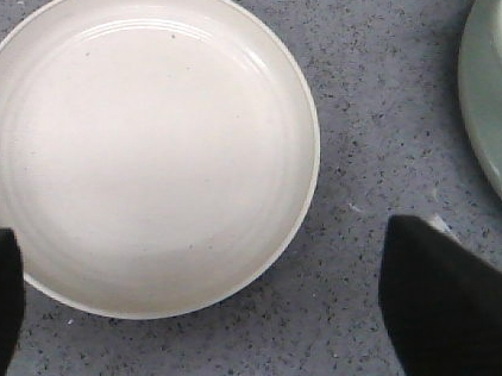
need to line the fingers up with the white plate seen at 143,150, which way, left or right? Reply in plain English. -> Left.
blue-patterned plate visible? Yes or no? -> no
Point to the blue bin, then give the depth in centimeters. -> I can't see the blue bin here.
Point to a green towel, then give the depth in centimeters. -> I can't answer that: there isn't a green towel in the photo.
